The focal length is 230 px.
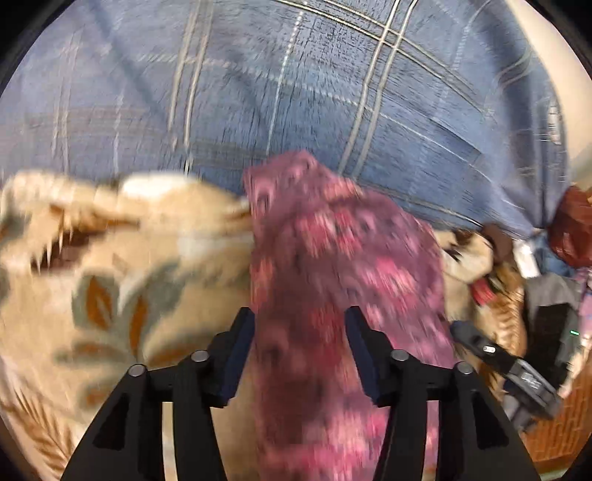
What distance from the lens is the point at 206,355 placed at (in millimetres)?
72

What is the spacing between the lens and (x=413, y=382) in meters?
0.06

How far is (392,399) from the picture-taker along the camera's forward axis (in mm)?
60

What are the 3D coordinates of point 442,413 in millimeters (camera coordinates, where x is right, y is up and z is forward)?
(51, -57, 52)

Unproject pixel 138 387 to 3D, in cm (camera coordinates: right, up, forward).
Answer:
(-5.3, -4.6, 5.1)

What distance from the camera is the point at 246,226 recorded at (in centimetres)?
19.1

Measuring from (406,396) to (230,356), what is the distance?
2.43 inches

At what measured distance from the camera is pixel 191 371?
64 mm

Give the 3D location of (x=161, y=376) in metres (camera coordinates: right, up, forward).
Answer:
(-0.050, -0.047, 0.064)

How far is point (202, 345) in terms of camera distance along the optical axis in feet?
0.45

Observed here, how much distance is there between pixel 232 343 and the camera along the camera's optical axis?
8.1cm

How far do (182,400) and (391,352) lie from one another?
0.07 meters

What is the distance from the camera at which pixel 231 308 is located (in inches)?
6.34

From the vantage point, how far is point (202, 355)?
0.07m

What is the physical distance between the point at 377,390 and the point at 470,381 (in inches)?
1.36

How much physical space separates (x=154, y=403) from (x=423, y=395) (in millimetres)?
89
